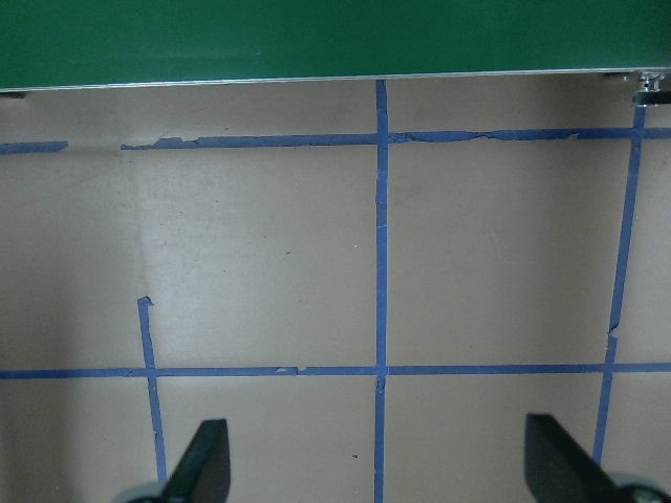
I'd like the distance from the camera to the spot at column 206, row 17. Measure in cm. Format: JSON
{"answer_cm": 37.1}
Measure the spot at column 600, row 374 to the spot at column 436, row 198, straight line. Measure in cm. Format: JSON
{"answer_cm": 25.9}
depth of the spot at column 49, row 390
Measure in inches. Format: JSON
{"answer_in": 20.8}
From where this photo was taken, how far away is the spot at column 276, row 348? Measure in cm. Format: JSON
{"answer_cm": 51.0}
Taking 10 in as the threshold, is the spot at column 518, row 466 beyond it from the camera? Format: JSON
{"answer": true}
